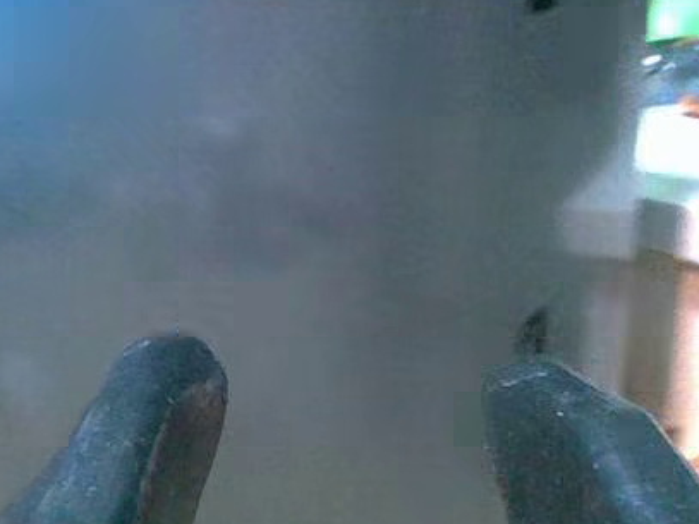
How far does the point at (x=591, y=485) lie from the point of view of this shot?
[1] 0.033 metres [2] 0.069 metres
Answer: [2] 0.069 metres
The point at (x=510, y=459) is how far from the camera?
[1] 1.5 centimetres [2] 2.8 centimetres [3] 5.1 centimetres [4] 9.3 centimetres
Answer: [4] 9.3 centimetres
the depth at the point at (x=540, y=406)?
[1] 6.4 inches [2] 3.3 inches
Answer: [2] 3.3 inches
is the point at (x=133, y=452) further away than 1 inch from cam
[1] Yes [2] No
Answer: [1] Yes
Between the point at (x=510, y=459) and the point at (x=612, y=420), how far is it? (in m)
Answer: 0.021 metres
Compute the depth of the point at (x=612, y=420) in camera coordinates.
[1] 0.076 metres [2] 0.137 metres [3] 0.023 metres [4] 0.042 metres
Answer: [1] 0.076 metres
